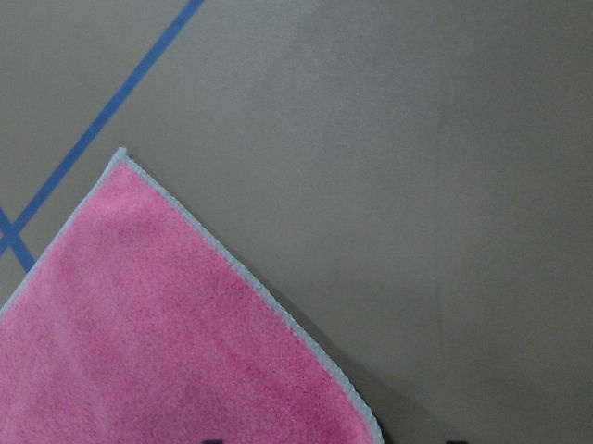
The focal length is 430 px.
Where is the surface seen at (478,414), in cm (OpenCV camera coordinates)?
(7.6, 8.2, 17.9)

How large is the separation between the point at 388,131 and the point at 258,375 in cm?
13.7

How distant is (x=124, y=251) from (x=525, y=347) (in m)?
0.215

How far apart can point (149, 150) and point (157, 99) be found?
3.4 centimetres

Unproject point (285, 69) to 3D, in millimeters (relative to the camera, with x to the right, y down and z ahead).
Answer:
(-6, -85, 241)

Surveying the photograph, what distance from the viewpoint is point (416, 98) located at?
0.695 ft

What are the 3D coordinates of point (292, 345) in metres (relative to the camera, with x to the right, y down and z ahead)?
(-0.002, 0.061, 0.208)

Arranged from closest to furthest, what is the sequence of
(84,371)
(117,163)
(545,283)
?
(545,283) → (84,371) → (117,163)

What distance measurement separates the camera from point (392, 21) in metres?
0.223

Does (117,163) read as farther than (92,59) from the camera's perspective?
No

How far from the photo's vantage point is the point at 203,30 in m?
0.267

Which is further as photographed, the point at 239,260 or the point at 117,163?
the point at 117,163

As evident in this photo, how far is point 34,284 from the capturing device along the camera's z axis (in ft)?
0.907

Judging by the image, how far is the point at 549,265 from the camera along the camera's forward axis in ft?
0.588

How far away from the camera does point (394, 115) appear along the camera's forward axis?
0.703 feet

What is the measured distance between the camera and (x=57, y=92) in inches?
11.98

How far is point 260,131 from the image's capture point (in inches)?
9.42

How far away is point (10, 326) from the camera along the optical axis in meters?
0.280

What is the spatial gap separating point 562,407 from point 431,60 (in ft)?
0.541

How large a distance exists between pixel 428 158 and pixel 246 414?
0.152 metres

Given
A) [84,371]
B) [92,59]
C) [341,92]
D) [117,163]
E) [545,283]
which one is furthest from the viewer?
[92,59]

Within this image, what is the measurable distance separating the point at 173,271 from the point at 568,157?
20.2 centimetres

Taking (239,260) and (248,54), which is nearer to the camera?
(239,260)
